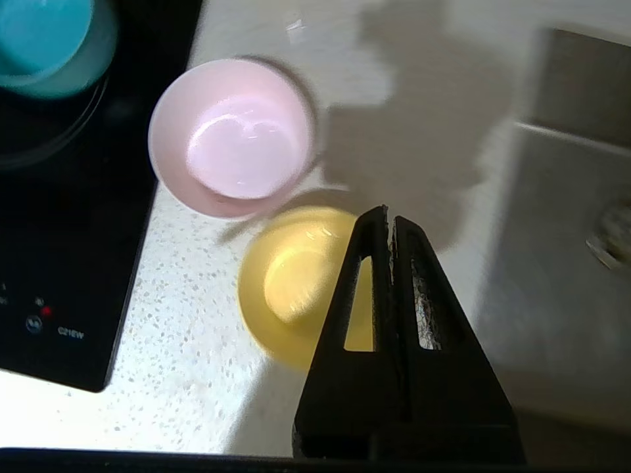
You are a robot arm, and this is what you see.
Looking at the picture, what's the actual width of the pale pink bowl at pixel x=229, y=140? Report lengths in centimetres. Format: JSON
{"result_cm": 12.7}

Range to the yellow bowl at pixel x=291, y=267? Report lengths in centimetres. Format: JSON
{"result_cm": 36.5}

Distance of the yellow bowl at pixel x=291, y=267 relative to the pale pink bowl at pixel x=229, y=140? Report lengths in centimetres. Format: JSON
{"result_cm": 12.1}

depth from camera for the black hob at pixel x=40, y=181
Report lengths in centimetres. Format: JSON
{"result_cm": 35.9}

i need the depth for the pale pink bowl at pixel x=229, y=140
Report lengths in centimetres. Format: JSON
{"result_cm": 36.5}

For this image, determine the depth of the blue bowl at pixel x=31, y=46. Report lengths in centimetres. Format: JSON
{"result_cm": 35.6}

